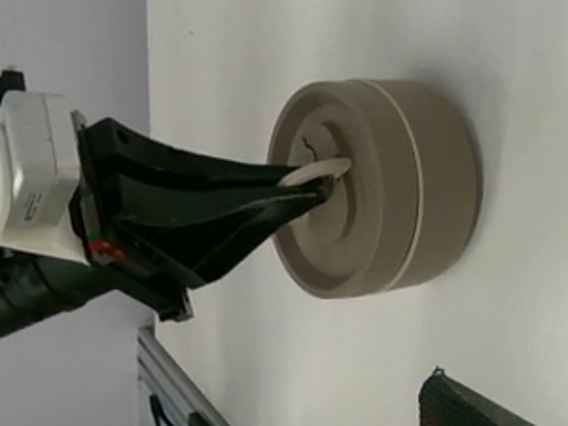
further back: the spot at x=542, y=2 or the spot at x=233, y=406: The spot at x=233, y=406.
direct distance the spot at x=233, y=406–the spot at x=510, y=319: 40cm.
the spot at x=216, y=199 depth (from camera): 36cm.
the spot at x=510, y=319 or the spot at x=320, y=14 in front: The spot at x=510, y=319.
